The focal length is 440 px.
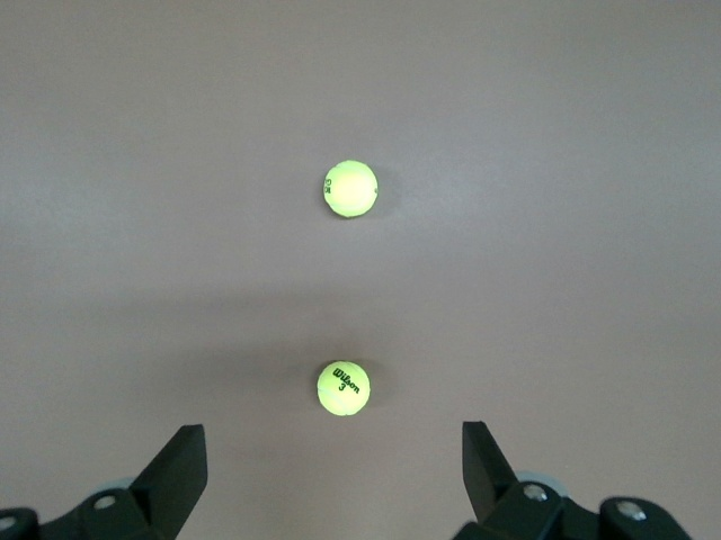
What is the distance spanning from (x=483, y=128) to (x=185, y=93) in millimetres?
390

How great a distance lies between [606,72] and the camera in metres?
0.560

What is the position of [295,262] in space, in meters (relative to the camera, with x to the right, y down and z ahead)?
(-0.090, -0.012, 0.581)

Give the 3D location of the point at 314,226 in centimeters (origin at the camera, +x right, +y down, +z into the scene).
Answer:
(-6.4, -6.0, 57.7)

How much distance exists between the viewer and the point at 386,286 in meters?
0.585

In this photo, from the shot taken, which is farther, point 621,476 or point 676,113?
point 621,476

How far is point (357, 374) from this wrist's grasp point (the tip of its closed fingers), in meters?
0.389

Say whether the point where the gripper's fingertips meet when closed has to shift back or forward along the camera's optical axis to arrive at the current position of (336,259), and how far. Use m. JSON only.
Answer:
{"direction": "forward", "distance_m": 0.417}

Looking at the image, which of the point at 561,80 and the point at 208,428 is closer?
the point at 561,80

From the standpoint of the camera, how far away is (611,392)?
599mm

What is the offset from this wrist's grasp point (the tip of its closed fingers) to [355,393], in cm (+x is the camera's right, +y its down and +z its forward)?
(0.1, 8.9, 37.1)

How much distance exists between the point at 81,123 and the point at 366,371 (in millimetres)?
499

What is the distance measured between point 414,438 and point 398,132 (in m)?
0.416

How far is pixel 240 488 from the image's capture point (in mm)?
610

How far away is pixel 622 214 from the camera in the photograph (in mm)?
577

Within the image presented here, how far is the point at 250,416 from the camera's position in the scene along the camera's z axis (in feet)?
1.968

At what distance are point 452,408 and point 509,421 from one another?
0.082 meters

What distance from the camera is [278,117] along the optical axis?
0.564 m

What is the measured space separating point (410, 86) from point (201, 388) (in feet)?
1.615

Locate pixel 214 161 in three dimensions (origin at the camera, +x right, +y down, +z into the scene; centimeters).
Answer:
(-19.4, -14.4, 56.8)

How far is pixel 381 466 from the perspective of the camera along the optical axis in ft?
1.994

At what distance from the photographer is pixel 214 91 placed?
560mm

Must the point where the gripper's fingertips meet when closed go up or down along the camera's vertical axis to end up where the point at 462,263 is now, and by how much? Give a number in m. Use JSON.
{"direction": "up", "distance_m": 0.070}

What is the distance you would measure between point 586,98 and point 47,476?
2.941 feet
